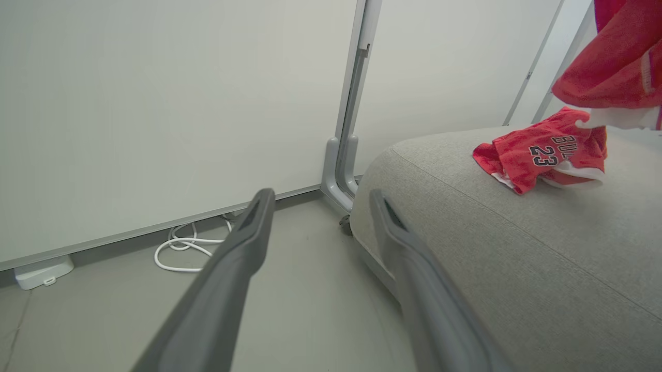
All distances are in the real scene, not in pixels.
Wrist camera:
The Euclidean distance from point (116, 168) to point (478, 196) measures 645 mm.
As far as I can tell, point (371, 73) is 716 mm from the camera.
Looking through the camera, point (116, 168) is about 481 mm away.
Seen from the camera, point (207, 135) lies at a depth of 549 mm.
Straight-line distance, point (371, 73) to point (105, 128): 624 mm.
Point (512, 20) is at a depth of 931 mm.
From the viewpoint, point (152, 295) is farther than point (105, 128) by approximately 78 mm.
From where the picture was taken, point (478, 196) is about 369 mm away.
